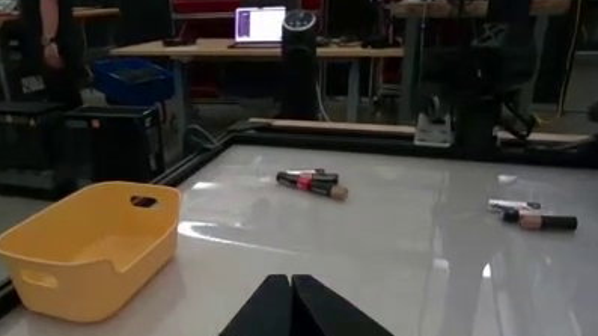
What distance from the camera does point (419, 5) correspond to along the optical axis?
2.59m

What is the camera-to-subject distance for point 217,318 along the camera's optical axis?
0.36m

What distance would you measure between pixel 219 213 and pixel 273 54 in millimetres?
2381

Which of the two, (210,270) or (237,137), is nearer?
(210,270)

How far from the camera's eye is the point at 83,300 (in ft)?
1.11

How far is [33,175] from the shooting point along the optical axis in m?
2.70

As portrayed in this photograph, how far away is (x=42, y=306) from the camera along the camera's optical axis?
342 millimetres

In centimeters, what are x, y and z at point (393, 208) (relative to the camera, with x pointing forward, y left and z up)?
(55.4, -10.3, -4.6)

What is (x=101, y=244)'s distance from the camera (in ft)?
1.47

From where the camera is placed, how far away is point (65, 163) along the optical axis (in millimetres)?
2670

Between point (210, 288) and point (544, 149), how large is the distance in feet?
1.69

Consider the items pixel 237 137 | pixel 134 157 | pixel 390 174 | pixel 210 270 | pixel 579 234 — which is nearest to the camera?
pixel 210 270

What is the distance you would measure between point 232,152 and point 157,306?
40.4 cm

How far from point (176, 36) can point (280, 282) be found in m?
4.02

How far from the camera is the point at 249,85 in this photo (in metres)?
3.45

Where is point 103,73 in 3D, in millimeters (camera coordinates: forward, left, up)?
(3372, 1382, 671)

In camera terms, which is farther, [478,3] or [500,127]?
[478,3]

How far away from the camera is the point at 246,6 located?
10.648ft

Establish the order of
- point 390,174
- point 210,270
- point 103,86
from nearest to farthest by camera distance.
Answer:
point 210,270 → point 390,174 → point 103,86

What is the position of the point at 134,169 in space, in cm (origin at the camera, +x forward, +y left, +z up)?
(249.9, 86.5, -0.7)

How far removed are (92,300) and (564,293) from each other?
365 mm

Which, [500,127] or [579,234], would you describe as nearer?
[579,234]

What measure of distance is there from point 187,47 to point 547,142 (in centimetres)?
285.4
